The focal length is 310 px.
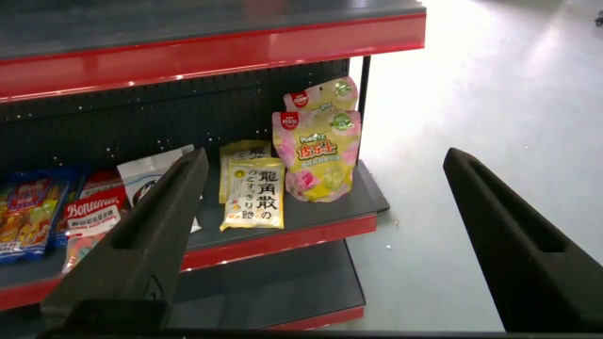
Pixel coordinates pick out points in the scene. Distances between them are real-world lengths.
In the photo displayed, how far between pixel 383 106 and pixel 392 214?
718 millimetres

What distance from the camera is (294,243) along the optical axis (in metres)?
0.67

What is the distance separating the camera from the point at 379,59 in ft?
6.81

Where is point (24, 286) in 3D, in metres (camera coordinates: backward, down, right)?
(-0.593, 0.222, -0.529)

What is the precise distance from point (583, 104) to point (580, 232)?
95.7cm

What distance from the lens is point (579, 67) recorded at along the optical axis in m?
2.02

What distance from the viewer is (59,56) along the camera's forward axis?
31.3cm

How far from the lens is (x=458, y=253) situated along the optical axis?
1203 millimetres

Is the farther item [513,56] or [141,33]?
[513,56]

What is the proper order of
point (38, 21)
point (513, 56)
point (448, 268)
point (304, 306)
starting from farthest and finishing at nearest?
point (513, 56)
point (448, 268)
point (304, 306)
point (38, 21)

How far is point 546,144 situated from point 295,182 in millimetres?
1573

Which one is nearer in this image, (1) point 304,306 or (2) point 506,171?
(1) point 304,306

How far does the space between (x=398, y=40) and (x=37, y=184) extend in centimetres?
82.7

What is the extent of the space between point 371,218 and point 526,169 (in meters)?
1.23

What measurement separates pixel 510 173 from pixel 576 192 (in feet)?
0.87

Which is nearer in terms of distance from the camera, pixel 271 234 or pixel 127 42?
pixel 127 42

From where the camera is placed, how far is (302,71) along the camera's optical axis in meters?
0.74

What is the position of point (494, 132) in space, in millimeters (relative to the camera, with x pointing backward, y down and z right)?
(-1659, -200, 1015)

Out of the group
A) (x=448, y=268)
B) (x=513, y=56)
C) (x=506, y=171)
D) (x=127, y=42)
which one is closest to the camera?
(x=127, y=42)

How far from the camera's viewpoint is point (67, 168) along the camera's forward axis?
75.5 cm

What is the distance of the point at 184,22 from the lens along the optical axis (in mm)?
358

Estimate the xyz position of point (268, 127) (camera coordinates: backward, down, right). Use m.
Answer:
(-0.825, -0.111, -0.089)

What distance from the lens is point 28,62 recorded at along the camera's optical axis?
12.21 inches
